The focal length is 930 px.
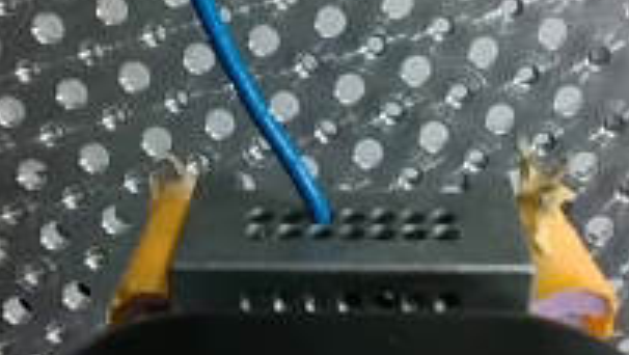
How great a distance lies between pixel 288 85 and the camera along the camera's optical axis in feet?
0.891

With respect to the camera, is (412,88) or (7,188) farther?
(7,188)

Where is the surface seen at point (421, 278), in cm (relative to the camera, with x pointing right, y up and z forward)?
(1.2, -1.2, 10.7)

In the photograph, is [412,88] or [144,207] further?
[144,207]

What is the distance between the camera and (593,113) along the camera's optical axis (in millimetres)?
262

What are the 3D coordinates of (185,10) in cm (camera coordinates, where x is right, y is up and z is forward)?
(-3.7, 4.8, 27.0)

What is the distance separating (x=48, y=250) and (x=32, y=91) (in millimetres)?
50

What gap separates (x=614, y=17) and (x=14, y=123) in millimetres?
179

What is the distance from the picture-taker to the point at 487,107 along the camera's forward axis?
0.266 m

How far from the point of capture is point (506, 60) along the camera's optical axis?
0.262 m

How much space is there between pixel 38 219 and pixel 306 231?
0.197m

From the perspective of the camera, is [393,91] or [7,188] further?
[7,188]

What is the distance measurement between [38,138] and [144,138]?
33mm

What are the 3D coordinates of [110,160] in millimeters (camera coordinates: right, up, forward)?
(-62, 5, 285)

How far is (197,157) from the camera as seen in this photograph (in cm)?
28.1

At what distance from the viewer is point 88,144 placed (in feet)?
0.932

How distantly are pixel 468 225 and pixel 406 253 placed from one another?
0.034 ft

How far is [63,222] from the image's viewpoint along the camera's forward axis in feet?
0.956

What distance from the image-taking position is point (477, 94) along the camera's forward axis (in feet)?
0.870

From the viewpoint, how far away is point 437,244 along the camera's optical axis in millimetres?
111
